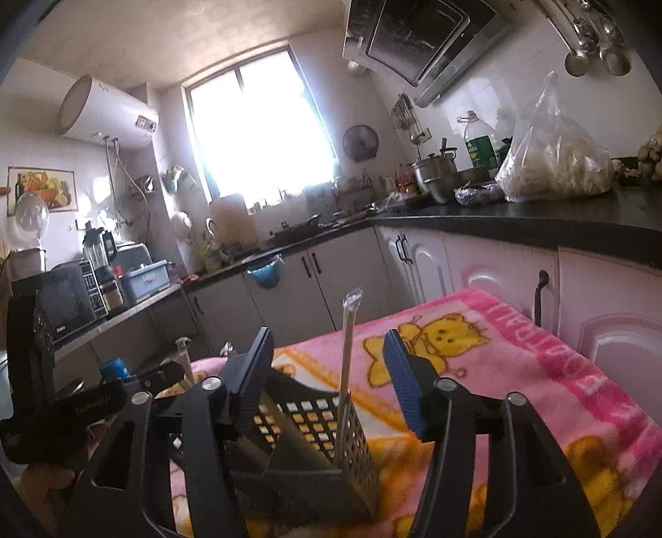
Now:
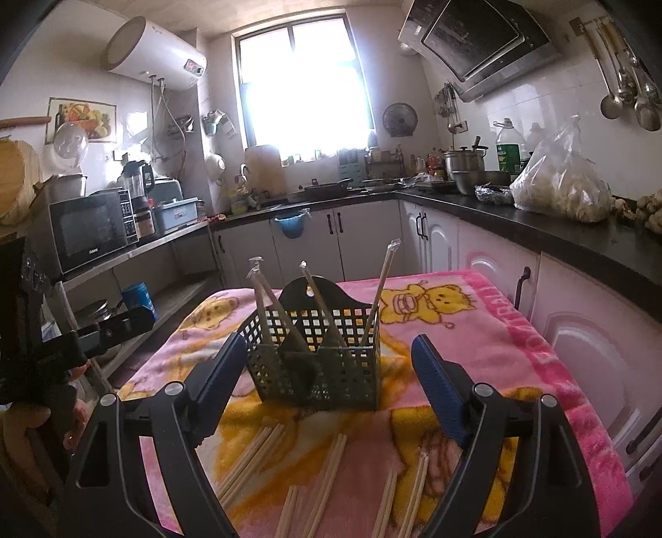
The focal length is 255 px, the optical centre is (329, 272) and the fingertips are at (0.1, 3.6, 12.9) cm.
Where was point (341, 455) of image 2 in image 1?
out of view
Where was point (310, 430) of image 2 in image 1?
out of view
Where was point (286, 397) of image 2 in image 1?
[255, 508]
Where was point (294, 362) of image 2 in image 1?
[250, 484]
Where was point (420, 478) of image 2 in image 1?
out of view
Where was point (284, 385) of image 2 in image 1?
[244, 499]
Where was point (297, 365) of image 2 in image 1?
[255, 486]
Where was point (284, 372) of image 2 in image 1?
[240, 493]
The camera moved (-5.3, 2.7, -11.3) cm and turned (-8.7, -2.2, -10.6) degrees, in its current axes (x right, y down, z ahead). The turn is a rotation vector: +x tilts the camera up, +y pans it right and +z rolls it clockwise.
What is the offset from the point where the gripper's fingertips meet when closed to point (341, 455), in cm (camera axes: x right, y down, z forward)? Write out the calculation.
In image 1: out of view, so can't triangulate
Depth by eye ~ 23.2 cm
Right of the camera ~ 1.4 cm
Down from the camera ~ 20.6 cm
From the fingertips = (right, down, depth) - fingertips = (1.4, 20.6, 23.2) - (0.1, 3.6, 12.9) = (1.3, 17.0, 10.3) cm
Between the fingers? no
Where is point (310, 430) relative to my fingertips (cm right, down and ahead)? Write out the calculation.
In image 1: out of view, so can't triangulate
Depth by eye ~ 27.0 cm
Right of the camera ~ -2.3 cm
Down from the camera ~ 19.5 cm
From the fingertips = (right, down, depth) - fingertips = (-2.3, 19.5, 27.0) - (0.1, 3.6, 12.9) = (-2.4, 15.9, 14.1) cm
Between the fingers? no
